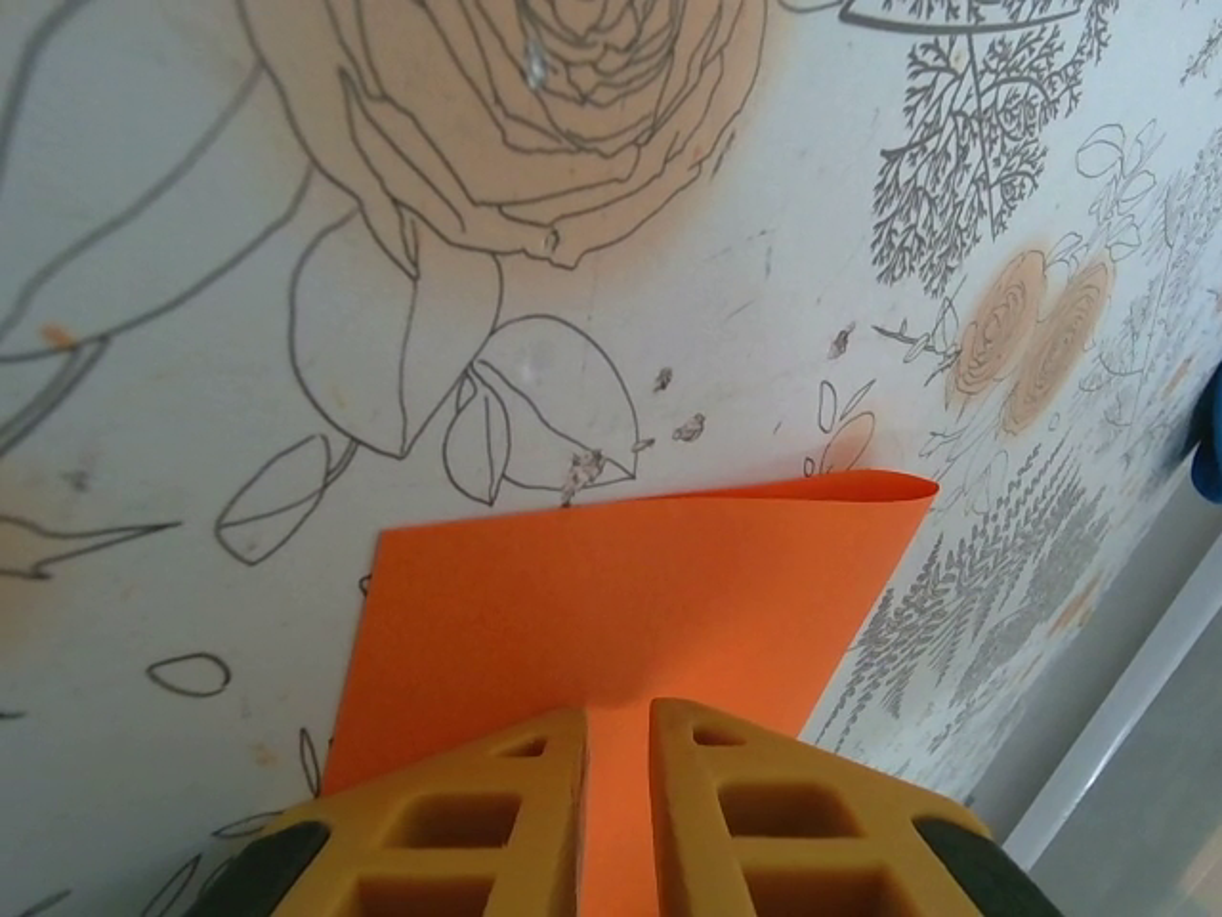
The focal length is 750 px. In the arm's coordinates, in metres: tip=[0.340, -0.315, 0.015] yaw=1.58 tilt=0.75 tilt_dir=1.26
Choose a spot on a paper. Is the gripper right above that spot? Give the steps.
Paper: at (611, 593)
Going straight down, the gripper lands at: (612, 732)
Gap right in the image: about 0.002 m
Gap up in the image: about 0.024 m
Image right, in the arm's axes = (cos(yaw), sin(yaw)) = (cos(1.58), sin(1.58)) = (-0.009, 1.000)
Image up, in the arm's axes = (-sin(yaw), cos(yaw)) = (-1.000, -0.009)
Move = gap right * image right + gap up * image up = 0.002 * (-0.009, 1.000) + 0.024 * (-1.000, -0.009) = (-0.024, 0.002) m
Target = tip + move = (0.340, -0.315) + (-0.024, 0.002) = (0.316, -0.313) m
Distance to move = sqrt((-0.024)^2 + 0.002^2) = 0.024 m
Lined up (within 0.02 m)? 0.024 >= 0.02, so no
